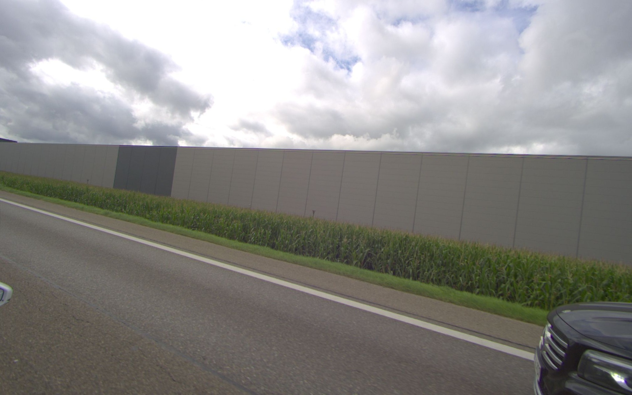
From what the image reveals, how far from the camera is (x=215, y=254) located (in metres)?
8.28

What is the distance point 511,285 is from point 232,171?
7317 cm

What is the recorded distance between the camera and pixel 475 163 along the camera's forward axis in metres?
51.3

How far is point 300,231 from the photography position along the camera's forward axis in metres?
16.2

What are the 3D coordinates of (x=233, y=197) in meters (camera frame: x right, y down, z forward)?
(-19.96, -2.17, 77.48)

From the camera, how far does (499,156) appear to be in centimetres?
4971

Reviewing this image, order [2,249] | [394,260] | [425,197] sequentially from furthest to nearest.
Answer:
1. [425,197]
2. [394,260]
3. [2,249]

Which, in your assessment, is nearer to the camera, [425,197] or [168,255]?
[168,255]

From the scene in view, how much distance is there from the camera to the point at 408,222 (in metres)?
55.9

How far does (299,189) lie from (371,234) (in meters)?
53.0

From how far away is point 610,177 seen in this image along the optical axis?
42941 millimetres

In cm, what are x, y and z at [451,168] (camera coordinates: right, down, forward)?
(2192, -591, 5308)

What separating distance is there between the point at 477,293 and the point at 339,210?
52155mm

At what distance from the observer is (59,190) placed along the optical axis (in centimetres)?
3158

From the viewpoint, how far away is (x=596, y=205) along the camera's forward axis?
43.4 meters

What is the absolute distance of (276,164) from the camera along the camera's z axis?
7173 centimetres

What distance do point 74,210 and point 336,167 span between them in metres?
51.9

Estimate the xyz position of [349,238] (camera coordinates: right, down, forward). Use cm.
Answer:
(162, 156, 1637)

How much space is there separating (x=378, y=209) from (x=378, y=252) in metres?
45.7

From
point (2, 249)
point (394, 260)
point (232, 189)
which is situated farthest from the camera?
point (232, 189)

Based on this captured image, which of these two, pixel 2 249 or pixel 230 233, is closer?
pixel 2 249

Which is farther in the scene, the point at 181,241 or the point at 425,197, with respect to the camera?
the point at 425,197

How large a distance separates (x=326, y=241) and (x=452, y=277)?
6204mm
